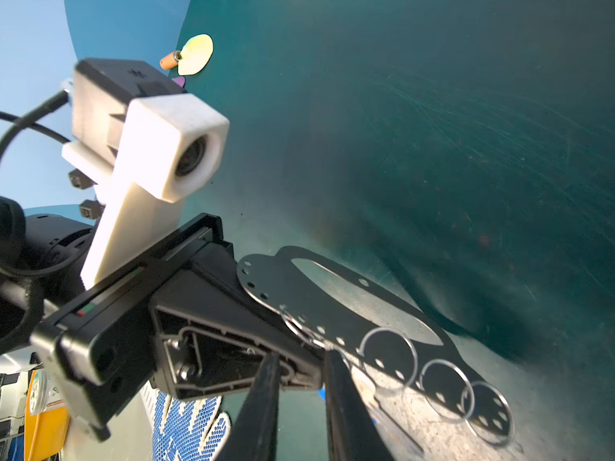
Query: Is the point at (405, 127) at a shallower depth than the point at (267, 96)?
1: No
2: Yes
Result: 2
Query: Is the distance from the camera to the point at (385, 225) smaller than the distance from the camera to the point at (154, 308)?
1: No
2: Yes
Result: 1
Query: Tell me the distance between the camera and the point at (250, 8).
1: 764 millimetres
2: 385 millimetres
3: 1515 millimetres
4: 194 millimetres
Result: 2
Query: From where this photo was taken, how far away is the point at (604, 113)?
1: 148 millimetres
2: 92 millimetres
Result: 1
